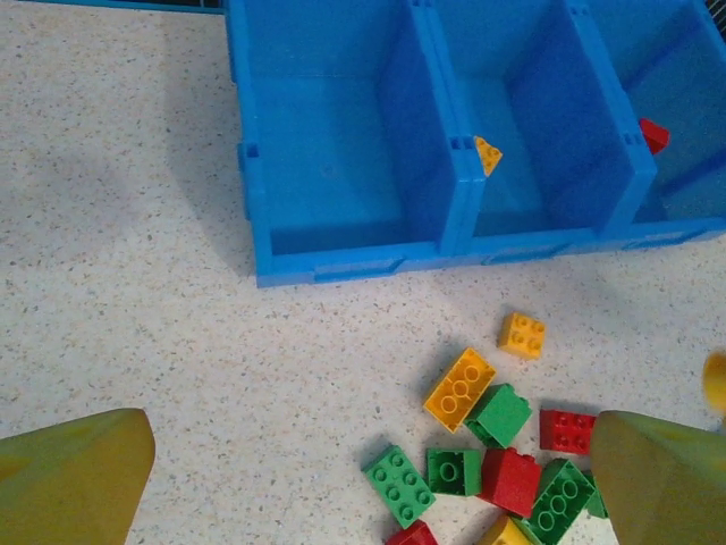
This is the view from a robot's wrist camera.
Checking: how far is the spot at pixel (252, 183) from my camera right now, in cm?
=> Approx. 28 centimeters.
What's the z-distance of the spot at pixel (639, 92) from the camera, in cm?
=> Approx. 51 centimeters.
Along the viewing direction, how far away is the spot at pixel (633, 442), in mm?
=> Approx. 79 millimeters.
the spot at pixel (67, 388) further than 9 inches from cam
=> Yes.
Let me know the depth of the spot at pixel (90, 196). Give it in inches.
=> Approx. 14 inches.
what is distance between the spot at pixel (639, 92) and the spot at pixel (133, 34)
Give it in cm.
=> Approx. 55 centimeters.
